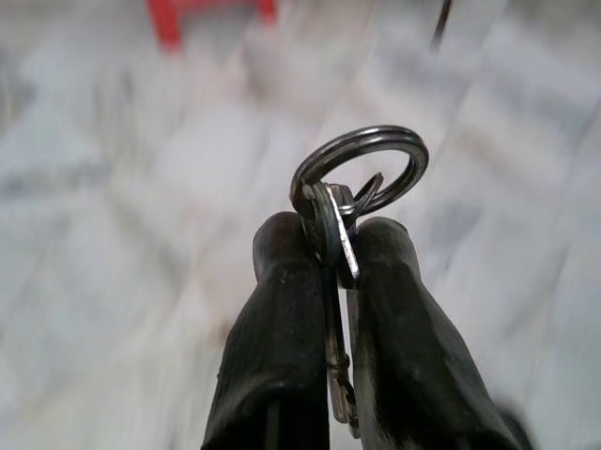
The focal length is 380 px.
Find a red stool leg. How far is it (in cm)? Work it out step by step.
Location: (163, 21)
Opposite edges: (155, 26), (179, 19)
Apparent size = √((179 - 155)² + (26 - 19)²) = 25 px
Actual size ≈ 6.1 cm
Distance = focal length · actual size / apparent size = 380 · 6.1 / 25 = 92.7 cm
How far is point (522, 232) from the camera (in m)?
0.817
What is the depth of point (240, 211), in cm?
84.4
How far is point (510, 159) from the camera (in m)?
0.867
